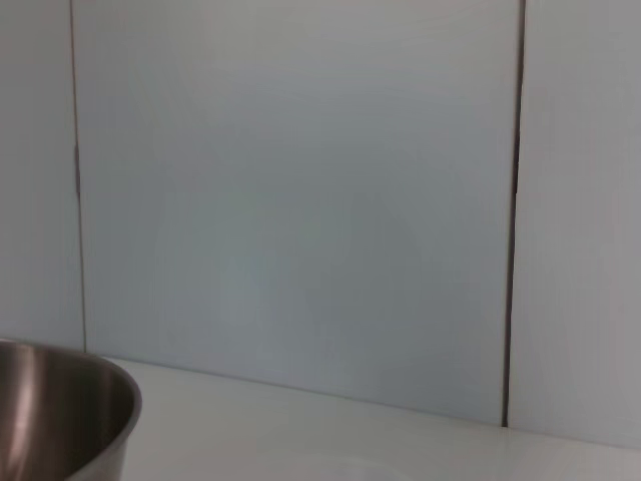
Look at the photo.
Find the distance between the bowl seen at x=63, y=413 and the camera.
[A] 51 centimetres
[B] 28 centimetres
[B] 28 centimetres
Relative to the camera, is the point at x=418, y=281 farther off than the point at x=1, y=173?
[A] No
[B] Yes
[A] No
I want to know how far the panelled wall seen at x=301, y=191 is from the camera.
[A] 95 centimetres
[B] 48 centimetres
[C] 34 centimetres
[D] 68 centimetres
[B] 48 centimetres
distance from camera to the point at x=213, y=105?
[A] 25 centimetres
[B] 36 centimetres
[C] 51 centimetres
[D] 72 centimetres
[C] 51 centimetres
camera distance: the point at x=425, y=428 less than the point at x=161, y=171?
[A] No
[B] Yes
[B] Yes
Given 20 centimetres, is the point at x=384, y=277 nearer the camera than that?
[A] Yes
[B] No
[B] No
